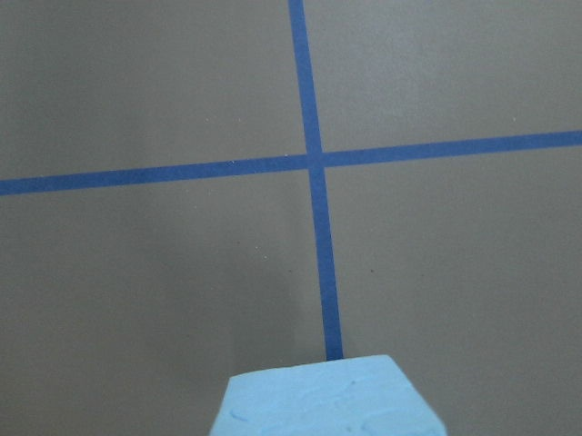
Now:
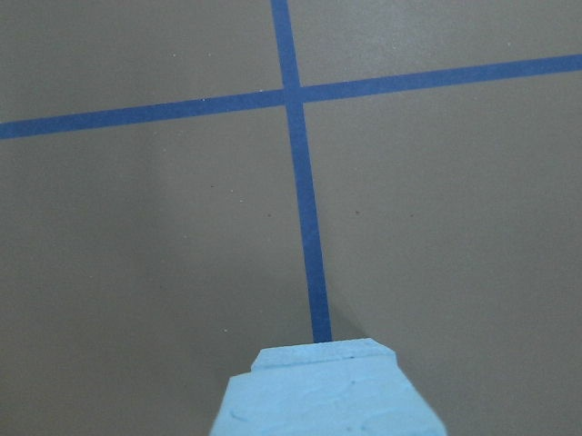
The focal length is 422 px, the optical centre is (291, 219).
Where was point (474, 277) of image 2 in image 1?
[479, 336]
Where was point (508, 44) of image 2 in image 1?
[513, 119]
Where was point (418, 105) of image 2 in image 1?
[430, 173]
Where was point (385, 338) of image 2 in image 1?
hidden
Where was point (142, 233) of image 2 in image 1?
[172, 285]
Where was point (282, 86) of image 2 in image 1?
[305, 152]
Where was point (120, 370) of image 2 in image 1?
[147, 414]
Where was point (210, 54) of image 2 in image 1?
[240, 119]
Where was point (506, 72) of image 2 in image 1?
[511, 145]
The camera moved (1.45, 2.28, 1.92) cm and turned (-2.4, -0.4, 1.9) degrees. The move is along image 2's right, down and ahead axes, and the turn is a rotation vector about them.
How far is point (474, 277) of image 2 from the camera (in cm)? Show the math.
In image 1: (479, 336)
Lens distortion: small
With the camera's turn undone = (479, 336) rotated by (2.4, 0.4, -1.9) degrees = (484, 311)
Disparity in y = 311 - 277 = 34 px
Pixels from centre = 311 - 219 = 92 px
Depth = (focal length * move down - pixels from centre * move ahead) / disparity = (422 * 2.28 - 92 * 1.92) / 34 = (962.16 - 176.64) / 34 = 785.52 / 34 = 23.1 cm
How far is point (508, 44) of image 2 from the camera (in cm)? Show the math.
In image 1: (513, 119)
Lens distortion: small
With the camera's turn undone = (513, 119) rotated by (2.4, 0.4, -1.9) degrees = (516, 92)
Disparity in y = 92 - 44 = 48 px
Pixels from centre = 92 - 219 = -127 px
Depth = (focal length * move down - pixels from centre * move ahead) / disparity = (422 * 2.28 - (-127) * 1.92) / 48 = (962.16 - (-243.84)) / 48 = 1206 / 48 = 25.1 cm
